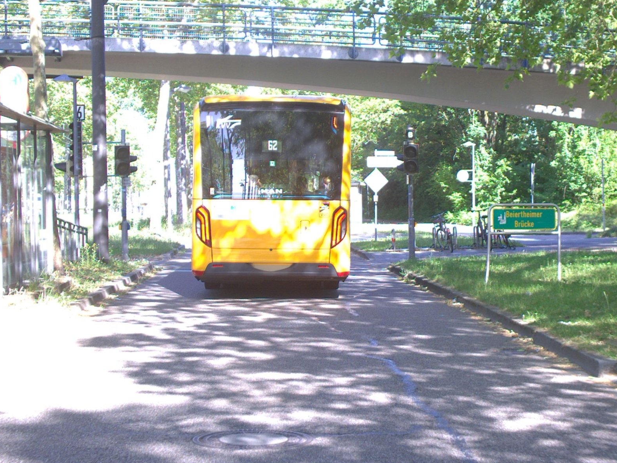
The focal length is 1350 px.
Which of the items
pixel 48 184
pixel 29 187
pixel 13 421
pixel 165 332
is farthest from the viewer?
pixel 48 184

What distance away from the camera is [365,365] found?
1267 cm

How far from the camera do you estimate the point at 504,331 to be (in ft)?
53.1

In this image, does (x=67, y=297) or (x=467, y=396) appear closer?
(x=467, y=396)

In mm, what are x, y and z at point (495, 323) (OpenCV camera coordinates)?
(2361, 1148, 17053)

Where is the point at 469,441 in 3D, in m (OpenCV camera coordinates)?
(1.02, 1.33, 8.59)

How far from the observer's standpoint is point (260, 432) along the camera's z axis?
29.9 feet

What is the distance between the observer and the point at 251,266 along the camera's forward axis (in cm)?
2082

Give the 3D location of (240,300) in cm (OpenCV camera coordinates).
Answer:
(-105, 106, 2081)

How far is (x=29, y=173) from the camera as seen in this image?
18313mm

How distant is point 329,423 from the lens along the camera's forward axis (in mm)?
9364

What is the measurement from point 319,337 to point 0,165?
5.84 m

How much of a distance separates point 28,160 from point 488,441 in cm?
1114

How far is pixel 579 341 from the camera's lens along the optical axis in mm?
13369

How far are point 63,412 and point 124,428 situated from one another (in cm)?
88

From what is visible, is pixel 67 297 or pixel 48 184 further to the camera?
pixel 48 184

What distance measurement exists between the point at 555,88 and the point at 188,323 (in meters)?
22.0

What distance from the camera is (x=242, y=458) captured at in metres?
8.13

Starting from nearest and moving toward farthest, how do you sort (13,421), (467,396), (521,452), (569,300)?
(521,452)
(13,421)
(467,396)
(569,300)

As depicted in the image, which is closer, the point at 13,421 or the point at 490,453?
the point at 490,453

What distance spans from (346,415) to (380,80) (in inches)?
1066

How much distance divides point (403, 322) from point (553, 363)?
451 centimetres

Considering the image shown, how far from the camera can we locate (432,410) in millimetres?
10087
